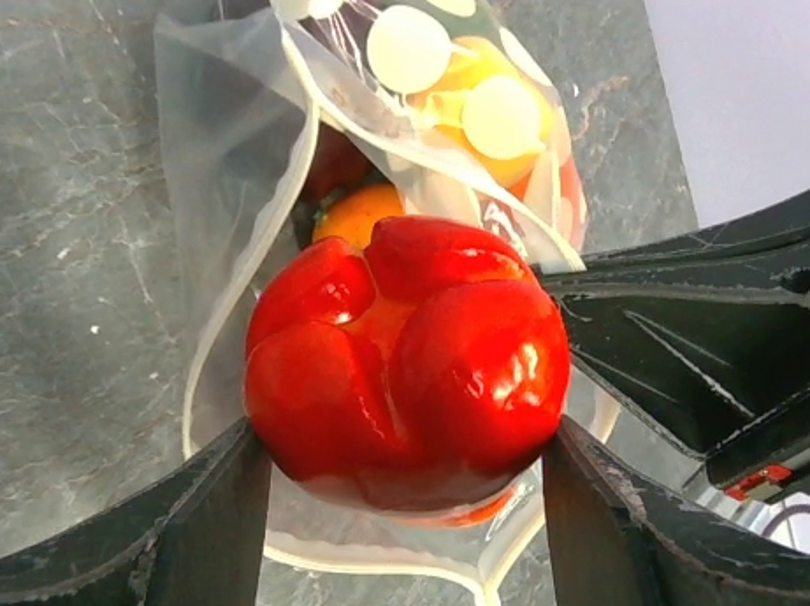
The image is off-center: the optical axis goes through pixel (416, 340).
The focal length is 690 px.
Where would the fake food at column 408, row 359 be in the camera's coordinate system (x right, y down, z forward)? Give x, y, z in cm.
(-0.1, 0.3, 11.7)

